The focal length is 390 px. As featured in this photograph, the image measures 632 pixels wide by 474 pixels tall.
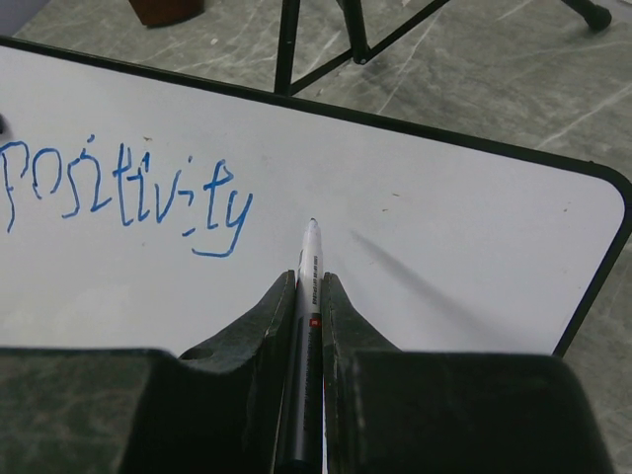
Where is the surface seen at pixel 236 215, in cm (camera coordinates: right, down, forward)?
(-5.3, -1.2, 23.6)

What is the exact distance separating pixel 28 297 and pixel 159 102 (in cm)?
19.6

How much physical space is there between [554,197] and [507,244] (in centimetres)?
3.2

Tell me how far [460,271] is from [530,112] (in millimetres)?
258

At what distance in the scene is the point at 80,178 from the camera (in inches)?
9.89

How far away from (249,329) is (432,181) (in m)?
0.143

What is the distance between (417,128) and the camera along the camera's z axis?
0.198 m

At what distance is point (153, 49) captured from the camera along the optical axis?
53.3 centimetres

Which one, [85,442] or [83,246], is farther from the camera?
[83,246]

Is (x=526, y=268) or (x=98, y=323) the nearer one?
(x=526, y=268)

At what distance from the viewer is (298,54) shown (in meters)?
0.471

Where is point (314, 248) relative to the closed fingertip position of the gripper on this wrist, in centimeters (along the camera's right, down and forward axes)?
(0.1, -1.3, 1.9)

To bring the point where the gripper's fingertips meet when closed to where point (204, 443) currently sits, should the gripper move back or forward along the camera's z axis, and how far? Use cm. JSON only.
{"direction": "back", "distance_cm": 9.9}

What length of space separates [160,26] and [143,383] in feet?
2.084

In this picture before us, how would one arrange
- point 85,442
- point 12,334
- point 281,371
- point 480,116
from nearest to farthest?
point 85,442
point 281,371
point 12,334
point 480,116

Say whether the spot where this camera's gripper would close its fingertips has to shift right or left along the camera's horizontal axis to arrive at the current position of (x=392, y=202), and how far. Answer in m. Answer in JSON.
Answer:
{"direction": "right", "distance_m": 0.043}

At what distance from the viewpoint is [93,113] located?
233mm

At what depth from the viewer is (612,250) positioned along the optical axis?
189mm

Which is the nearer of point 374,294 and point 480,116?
point 374,294

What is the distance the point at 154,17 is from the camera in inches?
20.91

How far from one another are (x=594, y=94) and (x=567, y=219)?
26.5cm

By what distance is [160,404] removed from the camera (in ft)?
0.122

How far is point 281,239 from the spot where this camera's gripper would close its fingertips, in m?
0.088

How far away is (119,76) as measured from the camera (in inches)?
8.75

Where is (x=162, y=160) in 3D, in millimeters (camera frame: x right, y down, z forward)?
(-99, -46, 234)

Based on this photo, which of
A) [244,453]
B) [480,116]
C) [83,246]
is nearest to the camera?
[244,453]

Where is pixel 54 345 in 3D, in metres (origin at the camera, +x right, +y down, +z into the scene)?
(-0.213, 0.087, 0.301)
